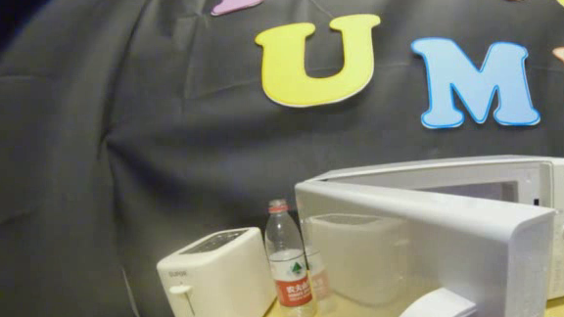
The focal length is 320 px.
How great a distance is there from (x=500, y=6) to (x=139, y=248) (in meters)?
1.423

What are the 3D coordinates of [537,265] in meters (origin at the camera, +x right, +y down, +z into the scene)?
(0.090, 0.040, 0.077)

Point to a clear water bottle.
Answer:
(284,262)

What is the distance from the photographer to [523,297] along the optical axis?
0.245ft

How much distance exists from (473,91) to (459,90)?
4.0cm

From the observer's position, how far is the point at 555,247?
0.304 metres

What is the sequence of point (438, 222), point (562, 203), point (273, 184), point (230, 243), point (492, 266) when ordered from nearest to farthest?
1. point (492, 266)
2. point (438, 222)
3. point (562, 203)
4. point (230, 243)
5. point (273, 184)

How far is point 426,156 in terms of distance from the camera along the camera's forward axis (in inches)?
29.04

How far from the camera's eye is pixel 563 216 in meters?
0.301

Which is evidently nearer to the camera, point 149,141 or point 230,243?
point 230,243

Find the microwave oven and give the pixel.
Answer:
[543, 193]

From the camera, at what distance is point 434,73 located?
2.488ft

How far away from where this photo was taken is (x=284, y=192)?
804 millimetres

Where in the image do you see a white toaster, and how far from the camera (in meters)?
(215,284), 0.452 meters

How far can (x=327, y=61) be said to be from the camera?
827 mm

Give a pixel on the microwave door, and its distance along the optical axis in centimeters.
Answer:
[446,271], 10.4 centimeters

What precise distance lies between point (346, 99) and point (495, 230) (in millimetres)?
750

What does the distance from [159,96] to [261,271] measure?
0.690 meters

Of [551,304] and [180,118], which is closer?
[551,304]

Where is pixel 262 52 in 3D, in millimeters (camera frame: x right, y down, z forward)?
(-80, -345, 865)

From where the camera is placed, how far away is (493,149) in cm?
69.0
